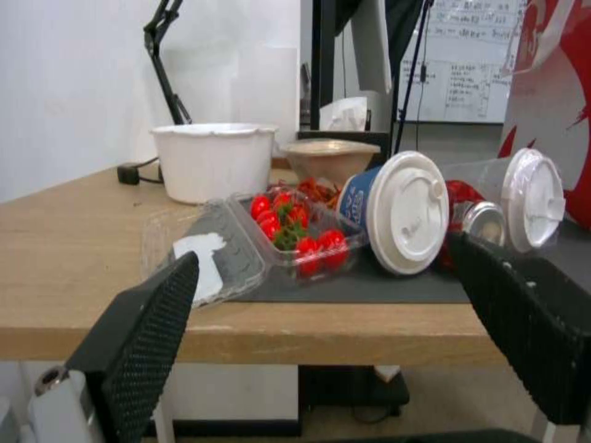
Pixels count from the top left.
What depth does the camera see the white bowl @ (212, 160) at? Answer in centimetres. 45.8 centimetres.
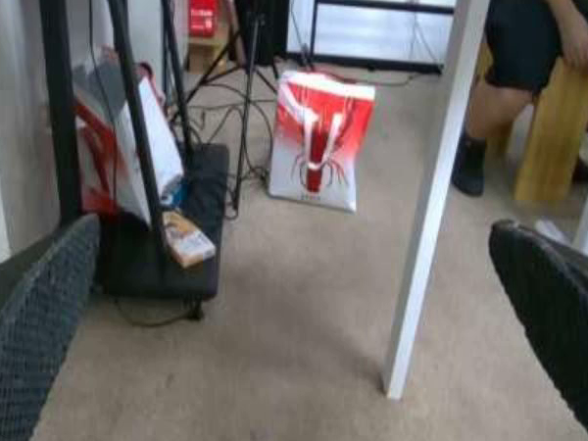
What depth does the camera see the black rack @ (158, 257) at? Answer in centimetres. 111.3 centimetres.
